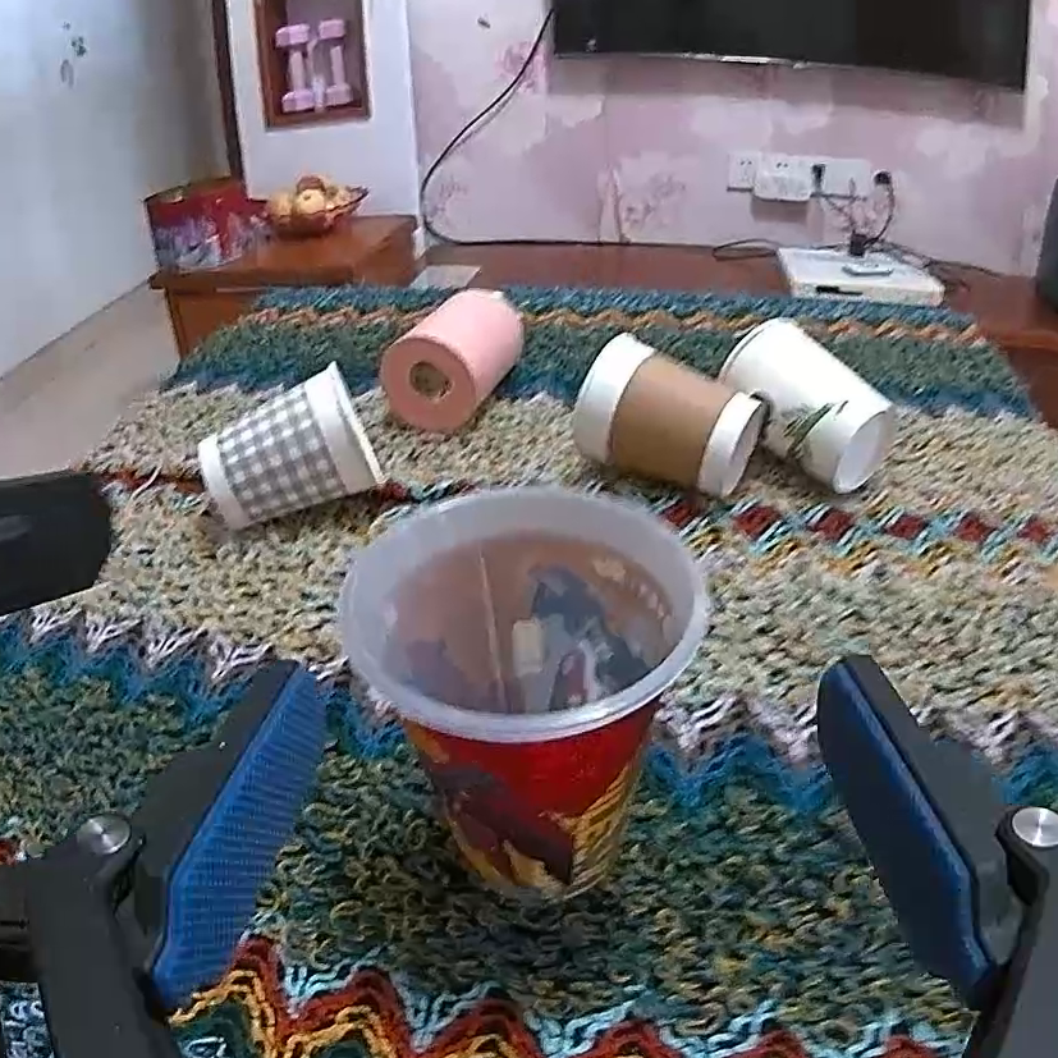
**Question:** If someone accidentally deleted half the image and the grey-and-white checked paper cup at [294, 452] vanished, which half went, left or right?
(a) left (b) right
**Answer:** (a) left

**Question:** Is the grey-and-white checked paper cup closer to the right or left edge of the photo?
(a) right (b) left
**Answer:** (b) left

